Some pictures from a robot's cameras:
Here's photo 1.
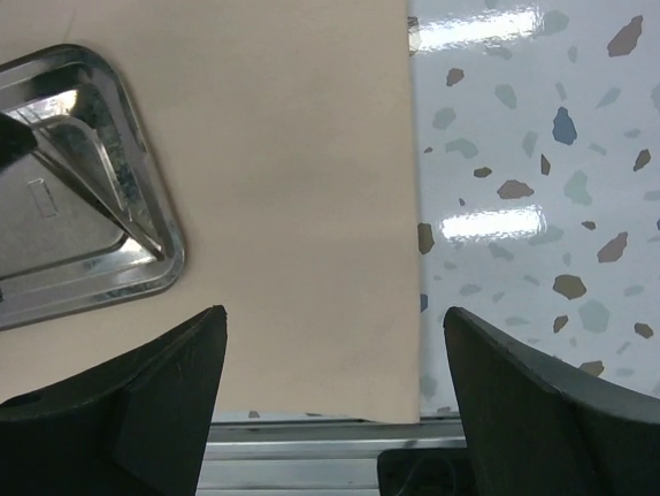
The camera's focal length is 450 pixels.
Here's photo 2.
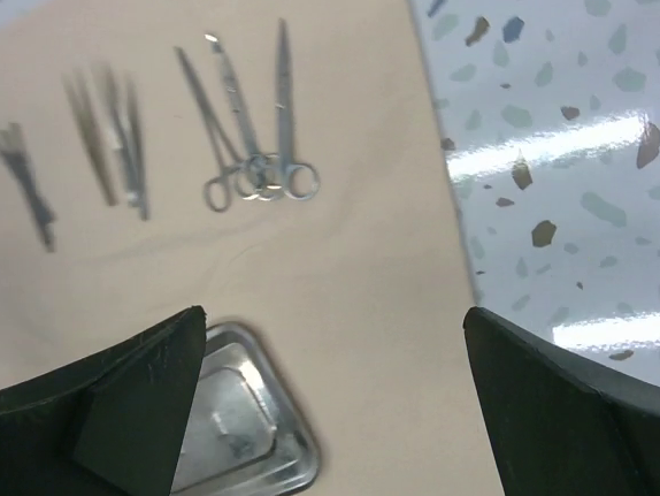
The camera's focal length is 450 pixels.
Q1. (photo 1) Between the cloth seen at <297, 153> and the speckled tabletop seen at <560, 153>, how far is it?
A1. Approx. 158 millimeters

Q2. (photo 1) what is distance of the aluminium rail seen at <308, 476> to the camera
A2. Approx. 354 millimeters

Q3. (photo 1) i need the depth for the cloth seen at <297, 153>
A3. Approx. 284 millimeters

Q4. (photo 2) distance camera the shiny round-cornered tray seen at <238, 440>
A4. Approx. 411 millimeters

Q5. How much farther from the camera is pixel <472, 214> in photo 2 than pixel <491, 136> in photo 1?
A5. 50 millimeters

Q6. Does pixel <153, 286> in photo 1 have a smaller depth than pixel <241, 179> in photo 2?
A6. Yes

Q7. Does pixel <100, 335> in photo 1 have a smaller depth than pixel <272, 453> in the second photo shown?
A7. Yes

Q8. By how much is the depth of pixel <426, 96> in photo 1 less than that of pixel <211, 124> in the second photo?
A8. 118 millimeters

